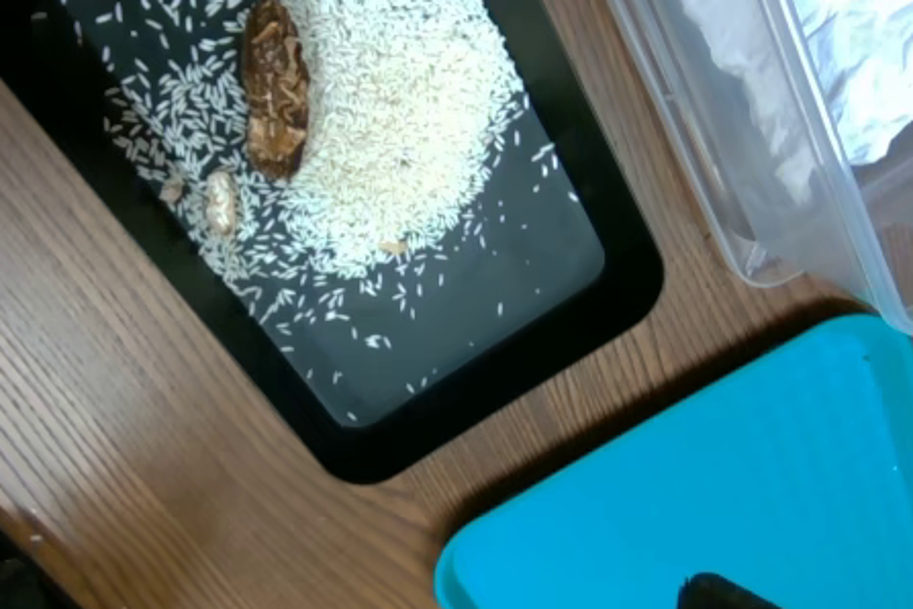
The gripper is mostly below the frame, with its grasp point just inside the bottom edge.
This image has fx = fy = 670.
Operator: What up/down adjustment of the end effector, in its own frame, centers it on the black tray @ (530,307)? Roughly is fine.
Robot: Down by 5 cm.
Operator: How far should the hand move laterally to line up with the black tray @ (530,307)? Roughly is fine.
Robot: Right by 9 cm.
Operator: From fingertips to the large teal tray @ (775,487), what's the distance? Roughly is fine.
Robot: 41 cm.
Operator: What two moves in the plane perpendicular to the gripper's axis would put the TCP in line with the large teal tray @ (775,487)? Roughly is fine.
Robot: Right by 26 cm, down by 18 cm.
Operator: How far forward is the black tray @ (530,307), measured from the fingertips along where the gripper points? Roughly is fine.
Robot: 25 cm.
